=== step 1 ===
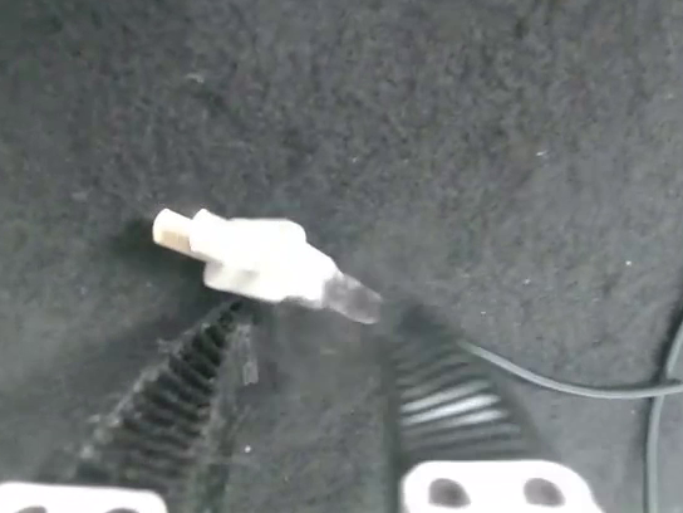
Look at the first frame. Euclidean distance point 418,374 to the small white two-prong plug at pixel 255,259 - 0.04 meters
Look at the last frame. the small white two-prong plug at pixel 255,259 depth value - 0.11 meters
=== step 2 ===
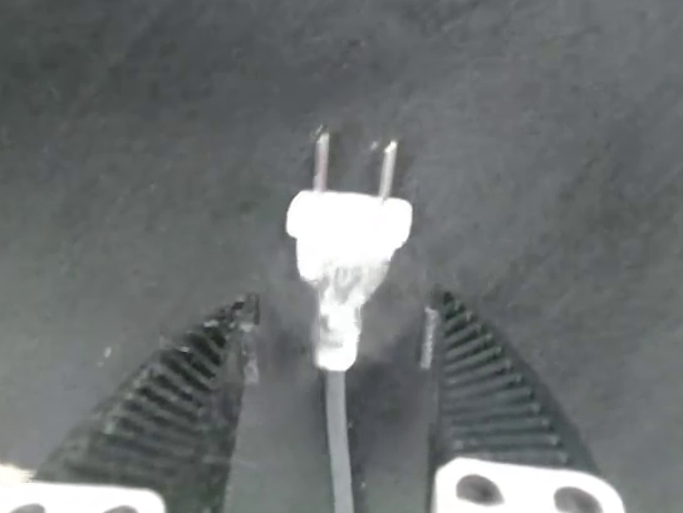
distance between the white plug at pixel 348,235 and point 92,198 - 0.06 meters
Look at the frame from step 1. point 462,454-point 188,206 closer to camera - point 462,454
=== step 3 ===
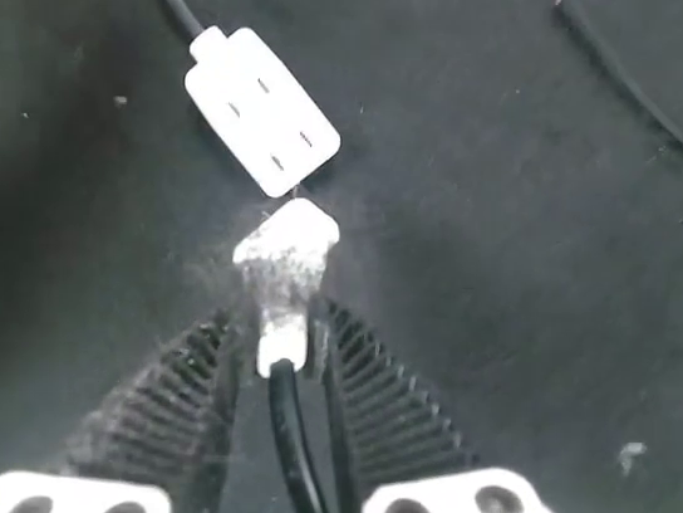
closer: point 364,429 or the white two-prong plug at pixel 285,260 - point 364,429
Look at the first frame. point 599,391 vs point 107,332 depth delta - 0.08 meters
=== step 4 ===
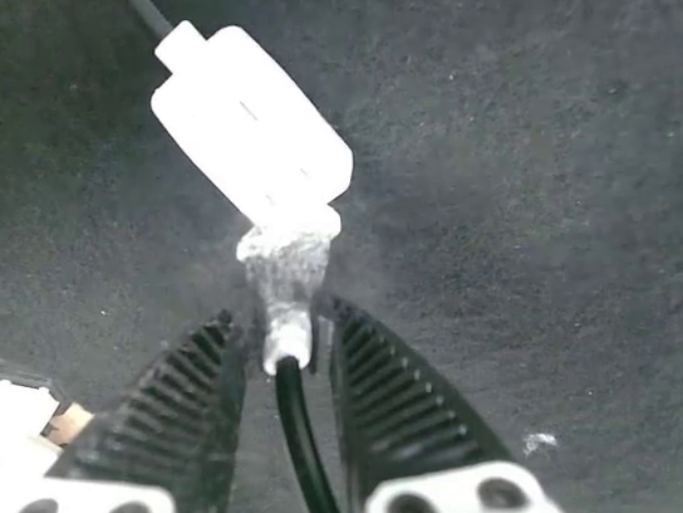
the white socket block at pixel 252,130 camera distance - 0.14 meters
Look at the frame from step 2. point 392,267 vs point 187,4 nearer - point 187,4
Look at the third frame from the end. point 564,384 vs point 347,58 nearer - point 347,58
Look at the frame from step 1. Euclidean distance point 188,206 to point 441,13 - 0.07 meters
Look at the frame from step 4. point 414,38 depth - 0.14 meters
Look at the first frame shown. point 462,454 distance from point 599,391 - 0.12 meters
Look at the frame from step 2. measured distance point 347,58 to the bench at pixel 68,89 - 0.06 meters
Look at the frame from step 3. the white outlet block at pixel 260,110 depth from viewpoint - 0.18 meters
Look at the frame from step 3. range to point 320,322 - 0.12 meters
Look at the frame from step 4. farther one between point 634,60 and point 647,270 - point 647,270
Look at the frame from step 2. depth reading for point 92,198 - 0.12 meters
